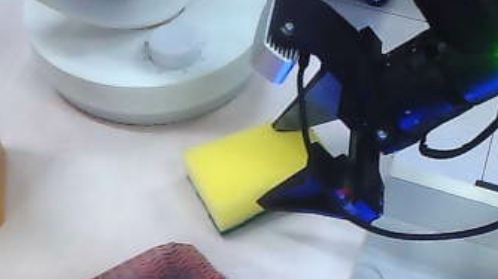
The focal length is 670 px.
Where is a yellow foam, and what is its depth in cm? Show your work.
Location: (236, 167)
Endpoints: (198, 195), (302, 142)
Apparent size = √((302 - 198)² + (195 - 142)²) = 117 px
True size ≈ 9.0 cm
Distance from the camera = focal length · true size / apparent size = 670 · 9.0 / 117 = 51.5 cm
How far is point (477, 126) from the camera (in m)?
1.657
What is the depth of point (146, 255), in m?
0.447
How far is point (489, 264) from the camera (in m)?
0.686
